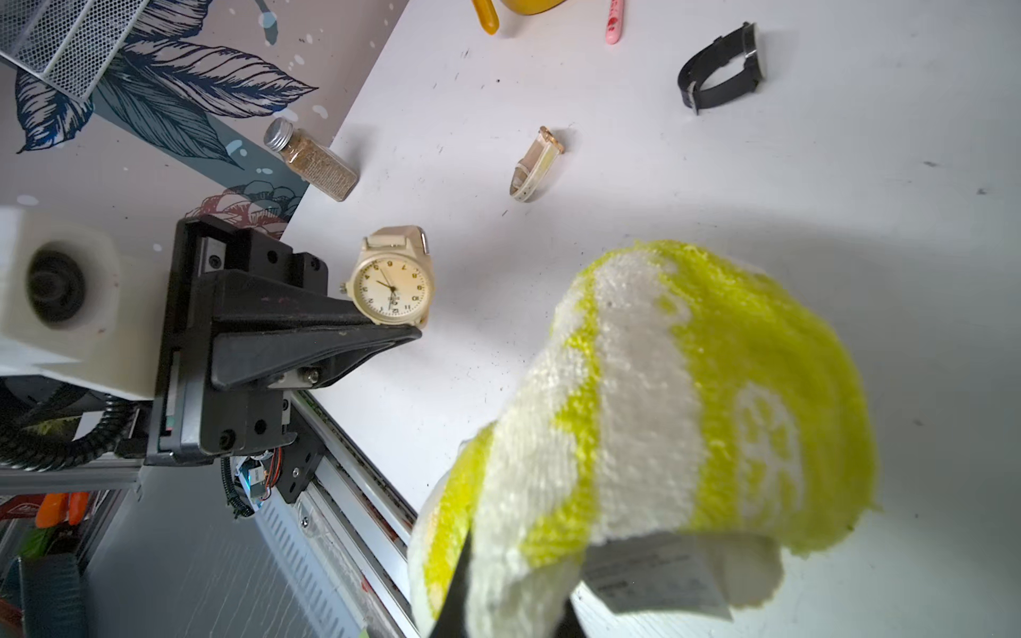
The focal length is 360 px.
Query: In a pixel editor, which arrow, left or right, would you hold to drag a marker placed on the black watch seen at (x=735, y=45) over to the spice jar?
Result: left
Query: A robot must accept the correct claim about distance to the camera. Which does it accept: the spice jar is nearer or the beige watch seen at (x=388, y=286) is nearer?
Result: the beige watch is nearer
Query: Should a rope on the spice jar be pulled rightwards to centre it in the frame?
Result: yes
Query: If the beige watch seen at (x=388, y=286) is struck on the side facing toward the black watch seen at (x=735, y=45), which way does it get knocked from the camera's view, left or right?
Result: left
Query: To stretch a string straight from the camera to one object, which needs the shorter string, the black watch seen at (x=735, y=45) or the beige watch seen at (x=388, y=286)?
Result: the beige watch
